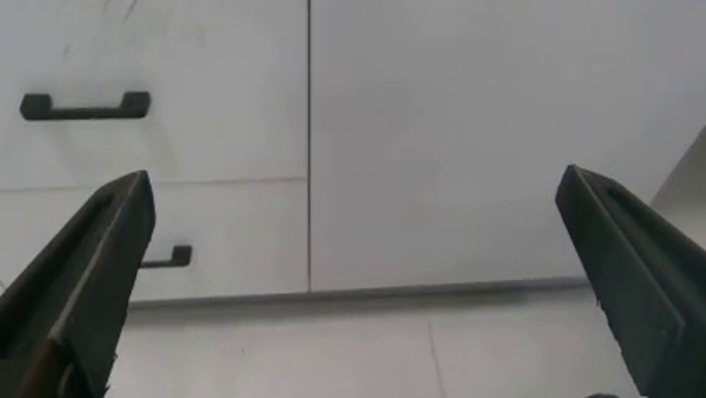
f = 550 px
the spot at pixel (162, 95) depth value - 45.4 cm
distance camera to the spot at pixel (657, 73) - 50.4 cm
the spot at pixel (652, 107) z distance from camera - 53.5 cm
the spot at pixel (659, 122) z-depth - 55.2 cm
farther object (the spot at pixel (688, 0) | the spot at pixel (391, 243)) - the spot at pixel (391, 243)
